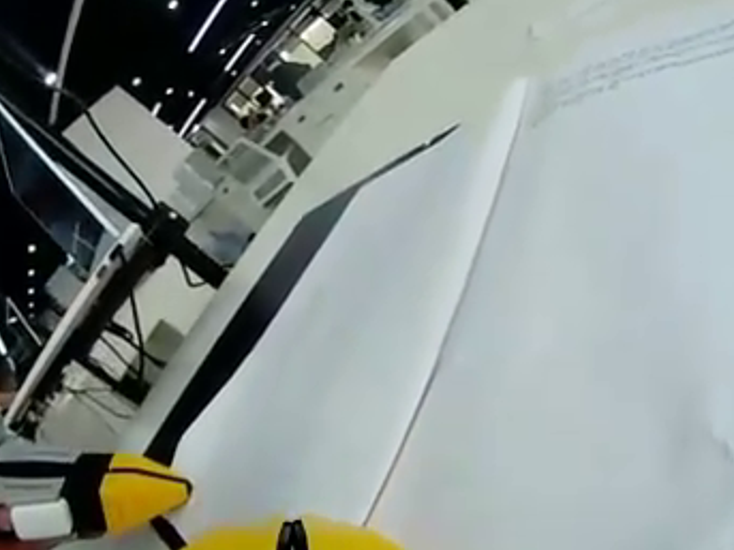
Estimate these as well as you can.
[request] depth from camera for the spot at pixel (555, 275)
Tell me briefly.
[reply] 13.0 centimeters from the camera.
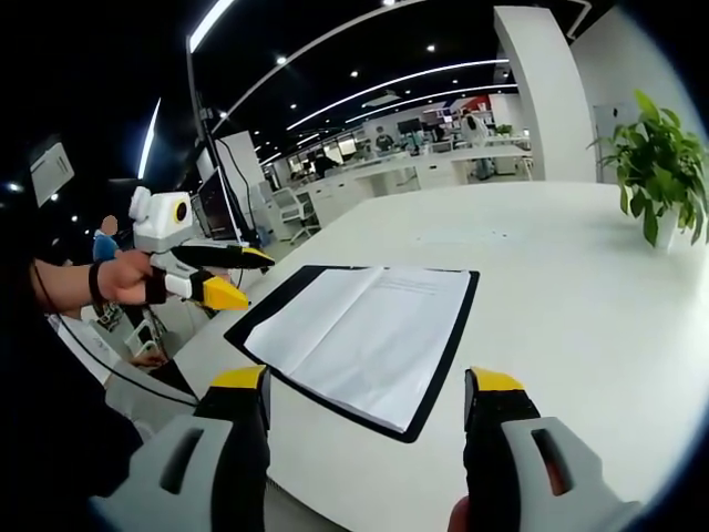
[request] depth from camera for the spot at pixel (423, 208)
Tell me briefly.
[reply] 82.9 centimeters from the camera.
